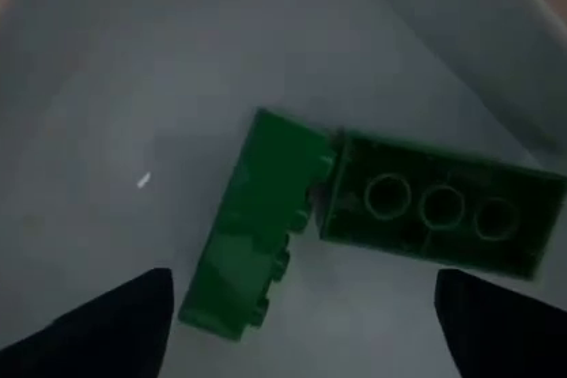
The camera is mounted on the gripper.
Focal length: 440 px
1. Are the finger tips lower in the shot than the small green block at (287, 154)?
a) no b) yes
b) yes
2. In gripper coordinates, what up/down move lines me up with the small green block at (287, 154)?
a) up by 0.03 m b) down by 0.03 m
a) up by 0.03 m
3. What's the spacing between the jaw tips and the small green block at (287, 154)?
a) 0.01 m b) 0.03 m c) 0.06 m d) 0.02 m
b) 0.03 m
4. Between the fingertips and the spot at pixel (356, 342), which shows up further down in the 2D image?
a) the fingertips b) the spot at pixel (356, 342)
b) the spot at pixel (356, 342)
